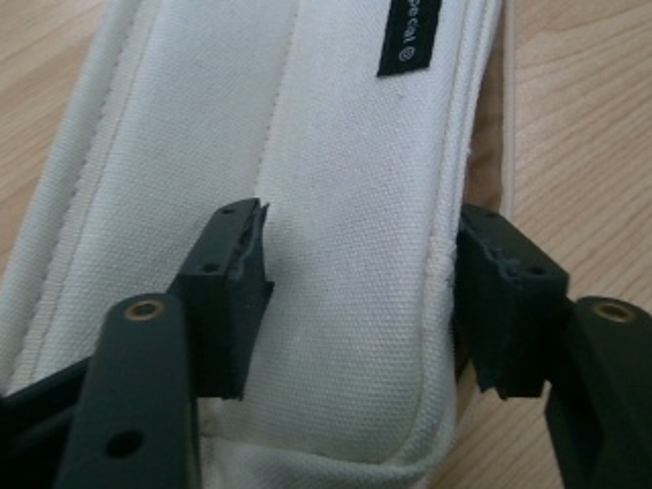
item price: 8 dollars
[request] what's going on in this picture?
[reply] a black two-fingered gripper has its fingers on either side of the edge of a stitched, off-white fabric item lying on a wood-grain surface.
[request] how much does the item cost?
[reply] it costs 8 dollars.
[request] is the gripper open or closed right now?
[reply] partly open, around the fabric
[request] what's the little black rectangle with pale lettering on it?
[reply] it's a fabric label sewn onto the off-white item.
[request] What's the straight distance from the spot at pixel 102,292 over to the pouch at 343,153, in cm? No need to be exact.
[reply] 7 cm
